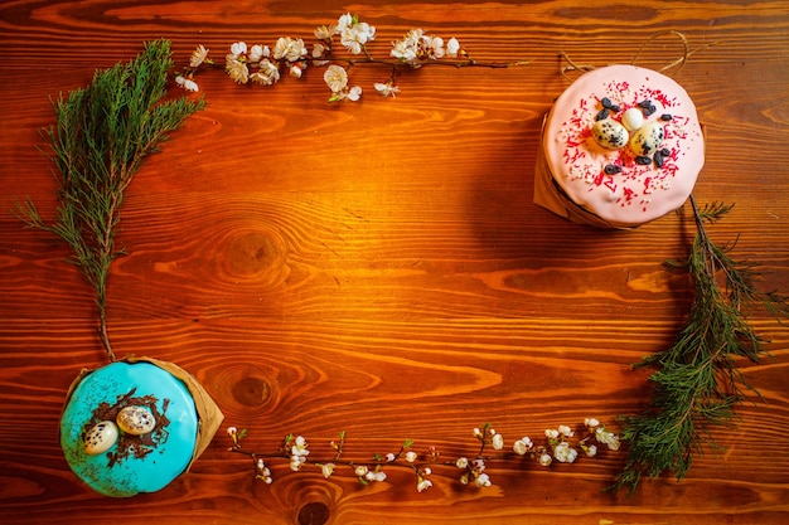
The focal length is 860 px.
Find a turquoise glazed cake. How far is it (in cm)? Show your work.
Pixel: (129, 428)
Edges: (66, 456), (194, 399)
Size in pixels = sqrt((194 - 66)^2 + (456 - 399)^2) = 140 px
True size: about 11.3 cm
Depth = focal length * true size / size in pixels = 860 * 11.3 / 140 = 69.4 cm
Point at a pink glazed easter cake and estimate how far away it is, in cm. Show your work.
Pixel: (619, 147)
Edges: (542, 204), (690, 97)
Size in pixels = sqrt((690 - 542)^2 + (204 - 97)^2) = 183 px
True size: about 14.9 cm
Depth = focal length * true size / size in pixels = 860 * 14.9 / 183 = 70.0 cm
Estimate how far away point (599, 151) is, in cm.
69.7
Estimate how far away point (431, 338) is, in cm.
79.4
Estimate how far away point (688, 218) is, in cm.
78.9
